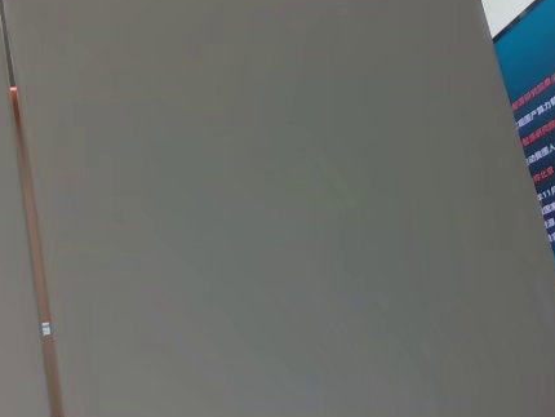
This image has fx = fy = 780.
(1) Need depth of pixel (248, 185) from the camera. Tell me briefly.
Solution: About 21.8 in.
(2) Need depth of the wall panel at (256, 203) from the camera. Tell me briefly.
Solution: About 21.7 in.
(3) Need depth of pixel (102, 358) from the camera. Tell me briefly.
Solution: About 18.9 in.
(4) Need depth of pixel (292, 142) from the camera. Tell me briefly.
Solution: About 22.7 in.
